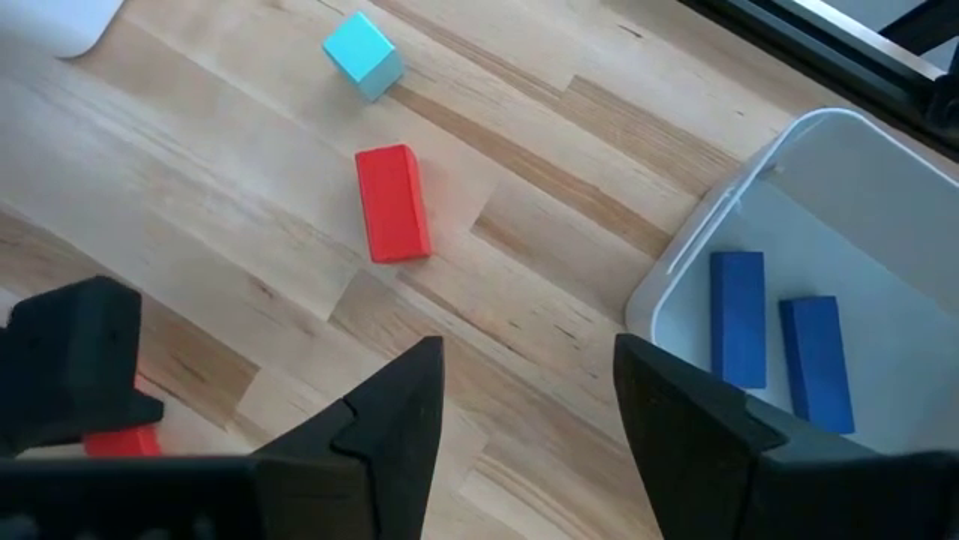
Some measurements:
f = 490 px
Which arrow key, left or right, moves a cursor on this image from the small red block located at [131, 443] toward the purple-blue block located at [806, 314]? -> Right
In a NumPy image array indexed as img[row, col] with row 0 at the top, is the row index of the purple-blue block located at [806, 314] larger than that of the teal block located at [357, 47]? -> Yes
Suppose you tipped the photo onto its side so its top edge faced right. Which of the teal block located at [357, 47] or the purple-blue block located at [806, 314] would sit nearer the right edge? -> The teal block
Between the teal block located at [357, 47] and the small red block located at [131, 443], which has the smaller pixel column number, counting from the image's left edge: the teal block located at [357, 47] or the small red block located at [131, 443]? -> The small red block
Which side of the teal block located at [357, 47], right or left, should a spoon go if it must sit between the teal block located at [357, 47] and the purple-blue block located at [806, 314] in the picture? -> Right
